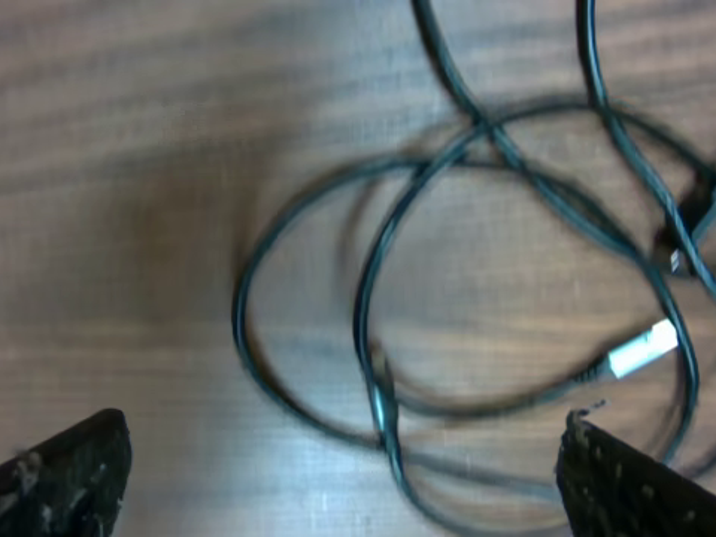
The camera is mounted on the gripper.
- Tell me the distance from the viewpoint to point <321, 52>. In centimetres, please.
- About 15.9 centimetres.
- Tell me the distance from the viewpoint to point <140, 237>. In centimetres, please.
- About 16.9 centimetres.
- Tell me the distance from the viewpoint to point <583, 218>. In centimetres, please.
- About 18.3 centimetres.
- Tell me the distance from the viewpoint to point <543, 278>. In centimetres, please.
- About 18.9 centimetres.
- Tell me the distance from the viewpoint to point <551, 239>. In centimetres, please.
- About 18.5 centimetres.
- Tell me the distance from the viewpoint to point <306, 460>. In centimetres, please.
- About 20.2 centimetres.
